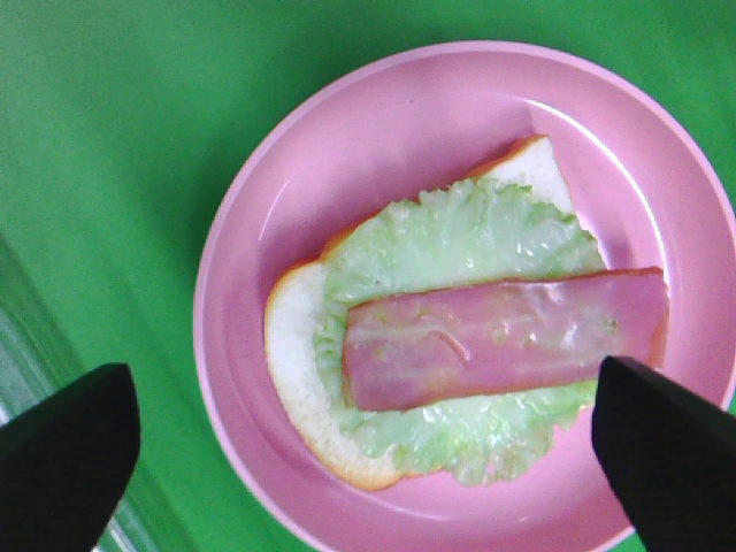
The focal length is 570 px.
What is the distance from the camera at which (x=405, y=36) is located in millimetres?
224

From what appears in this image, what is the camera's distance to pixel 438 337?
208 mm

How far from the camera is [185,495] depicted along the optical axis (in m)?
0.240

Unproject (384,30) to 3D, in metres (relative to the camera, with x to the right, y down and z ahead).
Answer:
(0.007, -0.086, 0.223)

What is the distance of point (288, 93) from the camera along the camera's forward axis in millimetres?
222

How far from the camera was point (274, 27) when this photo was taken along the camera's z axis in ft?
0.715

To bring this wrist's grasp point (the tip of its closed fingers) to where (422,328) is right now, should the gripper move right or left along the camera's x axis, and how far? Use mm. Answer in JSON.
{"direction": "right", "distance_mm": 21}

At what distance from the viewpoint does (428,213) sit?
205 millimetres

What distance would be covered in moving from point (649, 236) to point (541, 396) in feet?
0.263

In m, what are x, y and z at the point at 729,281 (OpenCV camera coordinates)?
(0.140, 0.012, 0.221)

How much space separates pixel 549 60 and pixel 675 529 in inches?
6.09

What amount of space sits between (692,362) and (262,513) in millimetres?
190

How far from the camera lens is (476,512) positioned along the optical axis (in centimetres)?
23.9

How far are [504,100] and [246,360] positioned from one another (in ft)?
0.457

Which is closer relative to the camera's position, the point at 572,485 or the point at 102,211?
the point at 102,211

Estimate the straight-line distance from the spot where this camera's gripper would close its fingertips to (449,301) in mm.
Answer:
92

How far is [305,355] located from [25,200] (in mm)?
121

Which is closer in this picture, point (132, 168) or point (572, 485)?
point (132, 168)

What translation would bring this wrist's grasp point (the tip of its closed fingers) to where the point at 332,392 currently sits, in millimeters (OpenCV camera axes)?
(-12, 21, 90)

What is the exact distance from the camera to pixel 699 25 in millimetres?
236

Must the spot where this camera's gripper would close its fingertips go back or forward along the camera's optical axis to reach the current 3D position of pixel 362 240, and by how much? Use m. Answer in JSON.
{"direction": "forward", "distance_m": 0.082}

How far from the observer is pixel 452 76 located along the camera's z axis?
20.9 centimetres

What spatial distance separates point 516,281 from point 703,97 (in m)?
0.119

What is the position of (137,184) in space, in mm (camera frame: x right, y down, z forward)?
(-88, -26, 221)
